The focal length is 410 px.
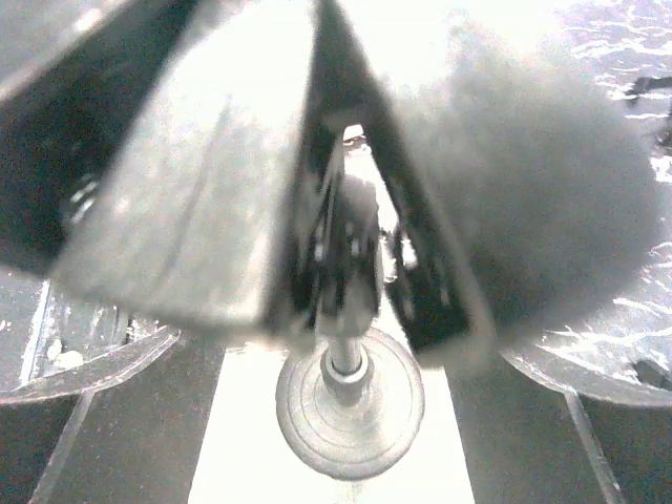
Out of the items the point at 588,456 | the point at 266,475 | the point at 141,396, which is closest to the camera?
the point at 588,456

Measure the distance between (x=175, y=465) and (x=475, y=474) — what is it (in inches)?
3.11

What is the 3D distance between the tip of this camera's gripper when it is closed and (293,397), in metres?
0.18

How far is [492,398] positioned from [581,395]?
3.4cm

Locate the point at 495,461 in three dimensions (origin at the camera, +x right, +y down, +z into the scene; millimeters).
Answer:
(38, 49, 97)

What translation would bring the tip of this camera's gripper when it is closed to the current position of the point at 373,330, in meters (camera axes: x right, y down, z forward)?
(0.031, 0.039, 0.179)

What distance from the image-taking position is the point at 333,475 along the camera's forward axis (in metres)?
0.29

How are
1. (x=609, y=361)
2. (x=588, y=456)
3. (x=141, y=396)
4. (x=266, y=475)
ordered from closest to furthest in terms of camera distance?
(x=588, y=456) → (x=141, y=396) → (x=266, y=475) → (x=609, y=361)

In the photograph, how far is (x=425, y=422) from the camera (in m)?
0.30

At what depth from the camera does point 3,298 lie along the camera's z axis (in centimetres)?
35.0

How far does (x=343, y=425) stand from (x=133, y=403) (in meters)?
0.24

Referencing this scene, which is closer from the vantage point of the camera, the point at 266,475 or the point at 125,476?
the point at 125,476

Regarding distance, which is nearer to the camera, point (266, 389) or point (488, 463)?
point (488, 463)

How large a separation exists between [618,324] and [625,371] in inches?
1.42

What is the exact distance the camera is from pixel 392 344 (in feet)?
1.06

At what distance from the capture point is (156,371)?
91 mm

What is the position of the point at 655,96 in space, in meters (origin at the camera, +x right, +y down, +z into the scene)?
(0.329, -0.165, 0.420)

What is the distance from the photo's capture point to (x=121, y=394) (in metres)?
0.08

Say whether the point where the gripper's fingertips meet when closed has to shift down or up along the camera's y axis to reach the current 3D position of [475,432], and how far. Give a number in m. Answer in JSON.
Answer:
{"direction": "down", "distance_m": 0.028}

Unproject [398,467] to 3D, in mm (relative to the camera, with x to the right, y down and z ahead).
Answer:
(43, 148, 287)

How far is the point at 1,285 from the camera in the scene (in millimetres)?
356

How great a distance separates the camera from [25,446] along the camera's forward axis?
5.4 cm

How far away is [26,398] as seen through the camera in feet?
0.20

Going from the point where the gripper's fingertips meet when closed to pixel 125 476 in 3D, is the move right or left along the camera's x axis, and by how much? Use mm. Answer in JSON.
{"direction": "left", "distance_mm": 39}

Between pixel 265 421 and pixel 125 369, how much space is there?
24.0 centimetres
